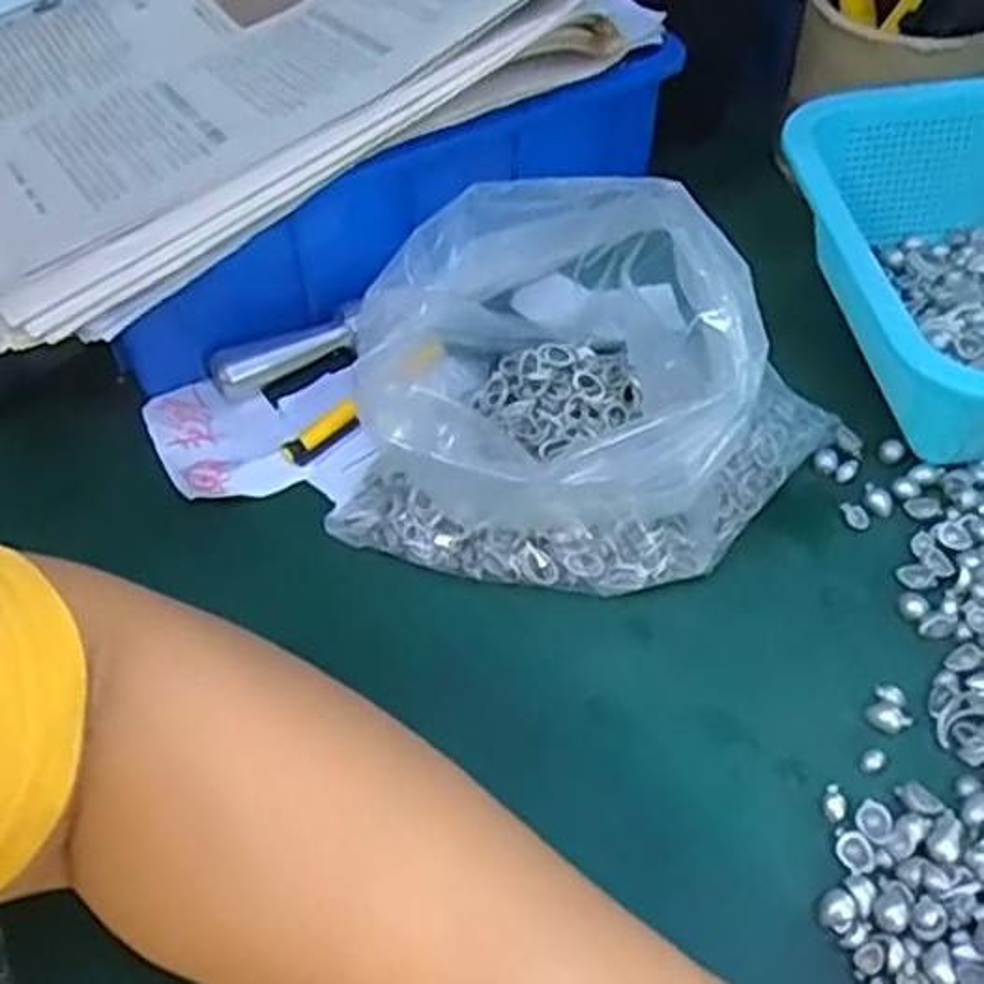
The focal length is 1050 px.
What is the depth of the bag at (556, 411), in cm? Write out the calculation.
Opposite edges: (360, 417), (839, 421)
Physical span ≈ 17.8 cm
Span in the image = sqrt((839 - 360)^2 + (421 - 417)^2) = 479 px
Depth = focal length * physical span / span in the image = 1050 * 17.8 / 479 = 39.0 cm
